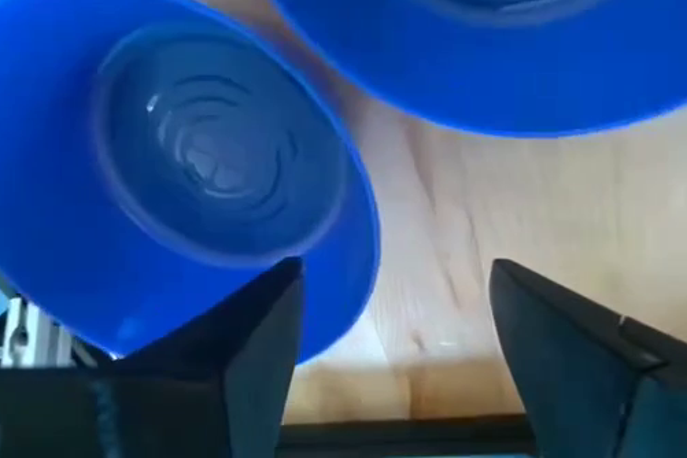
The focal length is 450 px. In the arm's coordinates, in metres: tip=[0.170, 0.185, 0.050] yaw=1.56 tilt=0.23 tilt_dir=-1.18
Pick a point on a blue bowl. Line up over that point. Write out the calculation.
Blue bowl: at (14, 99)
Where the gripper would land: (419, 206)
Error right in the picture ≈ -0.109 m
Error up in the picture ≈ 0.038 m
Picture right, in the arm's axes = (cos(yaw), sin(yaw)) = (cos(1.56), sin(1.56)) = (0.011, 1.000)
Picture up, in the arm's axes = (-sin(yaw), cos(yaw)) = (-1.000, 0.011)
Move = error right × picture right + error up × picture up = -0.109 × (0.011, 1.000) + 0.038 × (-1.000, 0.011) = (-0.039, -0.109) m
Goal = tip + move = (0.170, 0.185) + (-0.039, -0.109) = (0.131, 0.076) m
Length of the move = √((-0.039)² + (-0.109)²) = 0.116 m
Lined up before the move (within 0.02 m)? 0.116 ≥ 0.02, so no
